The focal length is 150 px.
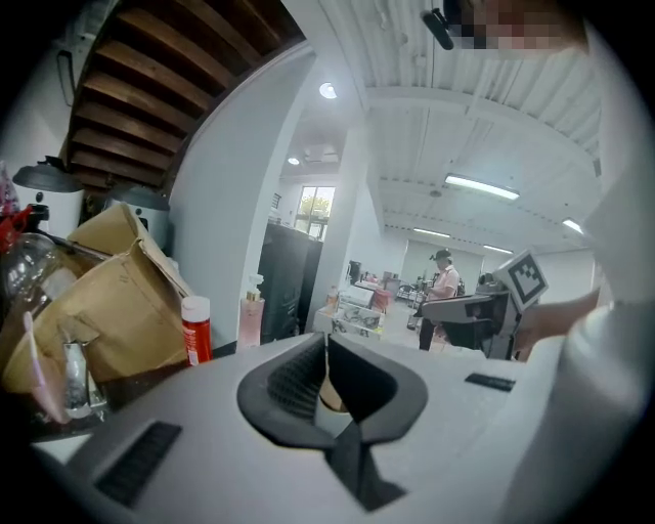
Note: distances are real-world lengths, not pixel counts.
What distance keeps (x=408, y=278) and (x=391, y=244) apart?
127.8 centimetres

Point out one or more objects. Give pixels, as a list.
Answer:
- cup (330, 397)
- toothbrush (36, 368)

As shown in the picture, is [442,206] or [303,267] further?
[442,206]

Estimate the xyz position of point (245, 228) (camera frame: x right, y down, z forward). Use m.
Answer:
(-0.399, -0.152, 0.694)

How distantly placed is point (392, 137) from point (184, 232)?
2.656 m

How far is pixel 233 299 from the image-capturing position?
0.715 metres

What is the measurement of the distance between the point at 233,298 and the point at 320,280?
34.46 inches

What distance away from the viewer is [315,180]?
5.164 meters

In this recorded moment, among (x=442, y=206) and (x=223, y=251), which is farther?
(x=442, y=206)

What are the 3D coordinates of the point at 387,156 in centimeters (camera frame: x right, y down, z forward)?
(99.3, -170.6, 215.6)

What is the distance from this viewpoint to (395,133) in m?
1.617

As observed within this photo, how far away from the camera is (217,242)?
2.581 ft

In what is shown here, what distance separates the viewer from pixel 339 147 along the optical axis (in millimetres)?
3121

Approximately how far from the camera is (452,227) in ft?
12.782

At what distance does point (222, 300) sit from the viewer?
0.753 meters

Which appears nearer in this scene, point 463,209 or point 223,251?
point 223,251

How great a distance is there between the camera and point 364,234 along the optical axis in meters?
4.983

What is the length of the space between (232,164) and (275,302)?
0.960 m
